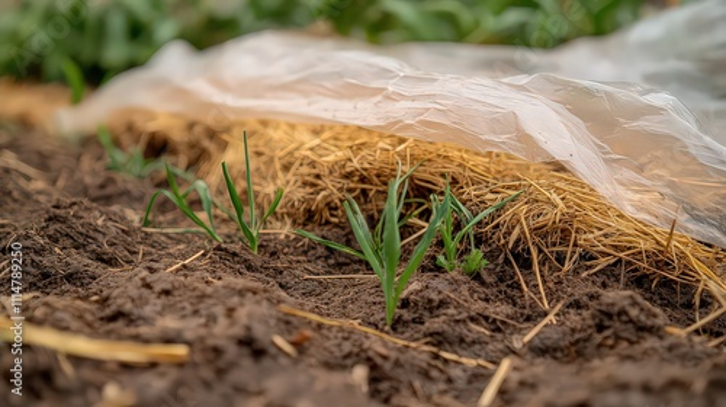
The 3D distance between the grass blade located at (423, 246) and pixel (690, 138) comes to 262 millimeters.
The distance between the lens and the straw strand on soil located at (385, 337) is 733 millimeters.
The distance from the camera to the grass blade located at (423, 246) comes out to 750 millimeters.
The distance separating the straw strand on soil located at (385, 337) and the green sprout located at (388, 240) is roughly 66 millimeters.
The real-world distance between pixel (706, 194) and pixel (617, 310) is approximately 184 millimeters.
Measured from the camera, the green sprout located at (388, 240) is 740 millimeters away.
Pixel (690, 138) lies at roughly 865 millimeters from the camera.
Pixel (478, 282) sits 822 millimeters from the camera.
